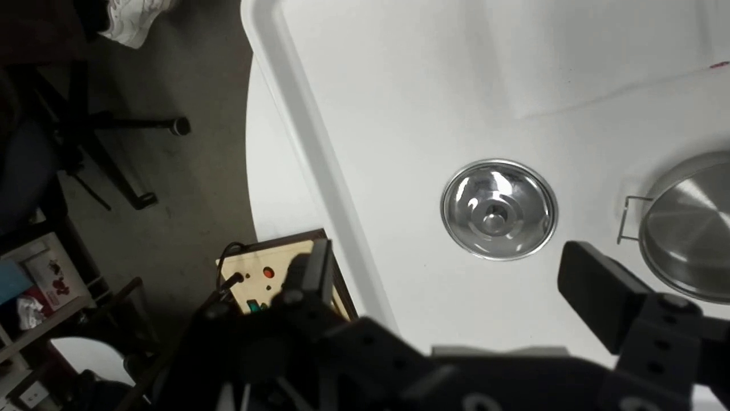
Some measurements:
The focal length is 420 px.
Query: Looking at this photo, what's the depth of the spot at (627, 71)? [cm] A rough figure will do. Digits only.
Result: 26
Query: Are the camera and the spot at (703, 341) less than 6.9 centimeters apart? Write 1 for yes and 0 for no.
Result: 0
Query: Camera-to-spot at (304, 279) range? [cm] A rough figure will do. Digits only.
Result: 13
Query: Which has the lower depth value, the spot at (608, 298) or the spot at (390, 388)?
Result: spot at (390, 388)
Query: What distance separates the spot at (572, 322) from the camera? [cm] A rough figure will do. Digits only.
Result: 37
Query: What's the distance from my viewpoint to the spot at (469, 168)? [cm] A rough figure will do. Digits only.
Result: 34
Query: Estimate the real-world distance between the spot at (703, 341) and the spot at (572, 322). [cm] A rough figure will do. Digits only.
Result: 28
